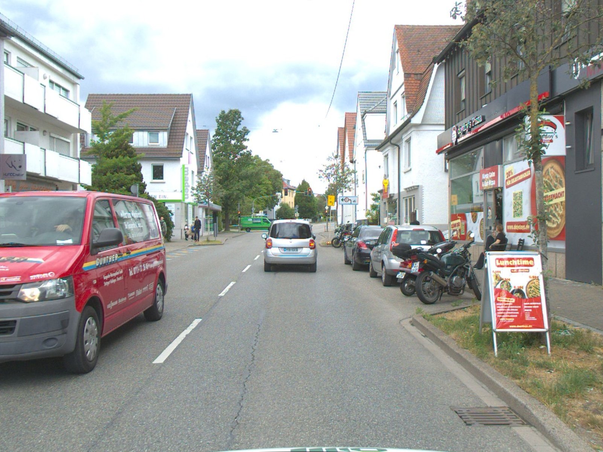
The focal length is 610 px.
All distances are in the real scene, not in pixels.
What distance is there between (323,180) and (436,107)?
11.8 metres

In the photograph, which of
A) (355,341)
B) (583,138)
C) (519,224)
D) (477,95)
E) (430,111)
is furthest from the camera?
(430,111)

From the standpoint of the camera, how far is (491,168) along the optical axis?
19.4m

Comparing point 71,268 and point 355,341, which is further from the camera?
point 355,341

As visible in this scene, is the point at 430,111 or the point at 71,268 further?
the point at 430,111

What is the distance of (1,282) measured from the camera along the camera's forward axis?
20.1 ft

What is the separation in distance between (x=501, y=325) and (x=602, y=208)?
729 cm

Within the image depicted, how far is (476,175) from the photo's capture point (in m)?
24.6

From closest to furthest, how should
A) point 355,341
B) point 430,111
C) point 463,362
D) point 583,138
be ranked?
point 463,362 → point 355,341 → point 583,138 → point 430,111

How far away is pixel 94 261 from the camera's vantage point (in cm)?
668

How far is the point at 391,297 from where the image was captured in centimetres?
1256

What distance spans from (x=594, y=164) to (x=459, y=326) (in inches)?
283

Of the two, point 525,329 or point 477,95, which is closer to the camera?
point 525,329

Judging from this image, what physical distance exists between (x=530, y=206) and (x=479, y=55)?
1077cm

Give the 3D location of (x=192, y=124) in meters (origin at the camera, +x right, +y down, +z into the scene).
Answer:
(-10.42, -9.17, 57.89)

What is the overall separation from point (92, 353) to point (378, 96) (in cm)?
5031

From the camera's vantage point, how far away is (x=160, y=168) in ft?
186

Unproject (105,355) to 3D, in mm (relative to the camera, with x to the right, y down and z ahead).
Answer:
(-2169, 1362, 6772)

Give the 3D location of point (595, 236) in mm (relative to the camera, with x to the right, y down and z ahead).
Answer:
(6339, 209, 13054)

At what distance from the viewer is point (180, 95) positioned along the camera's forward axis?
56.7m

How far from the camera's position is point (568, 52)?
6739 millimetres

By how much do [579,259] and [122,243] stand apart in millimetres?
10589

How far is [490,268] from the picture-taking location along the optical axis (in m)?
7.08
